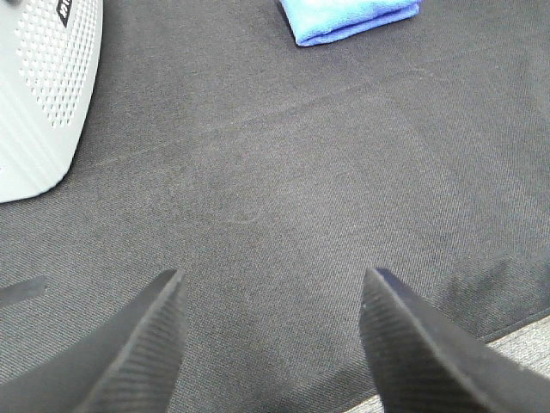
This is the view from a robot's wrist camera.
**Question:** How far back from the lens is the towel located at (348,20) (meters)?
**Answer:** 0.495 m

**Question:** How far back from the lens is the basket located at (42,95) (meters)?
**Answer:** 0.353 m

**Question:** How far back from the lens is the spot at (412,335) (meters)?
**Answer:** 0.086 m

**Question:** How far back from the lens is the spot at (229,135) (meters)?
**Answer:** 0.440 m

